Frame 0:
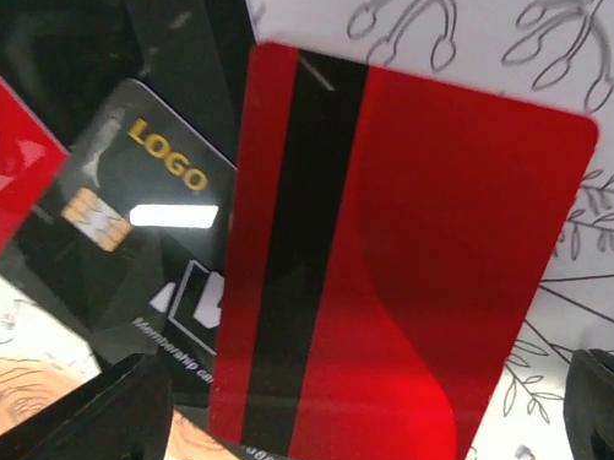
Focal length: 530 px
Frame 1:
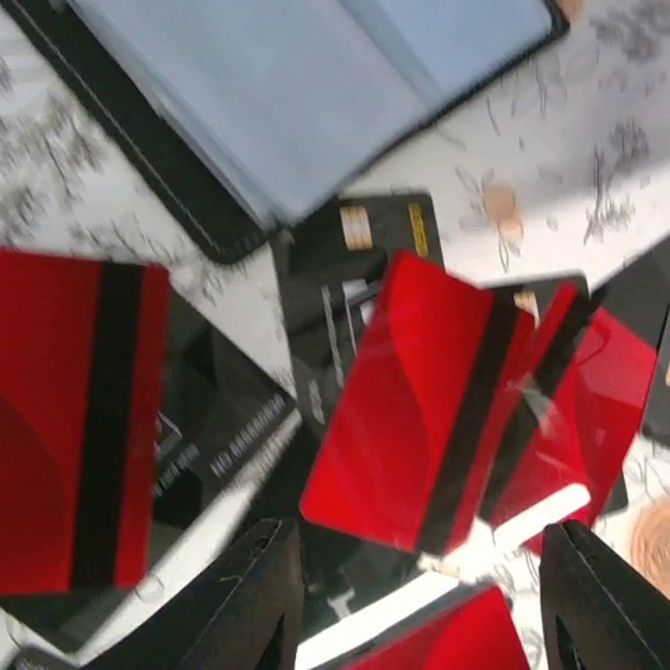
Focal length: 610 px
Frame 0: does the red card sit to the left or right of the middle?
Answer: right
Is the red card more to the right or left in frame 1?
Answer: left
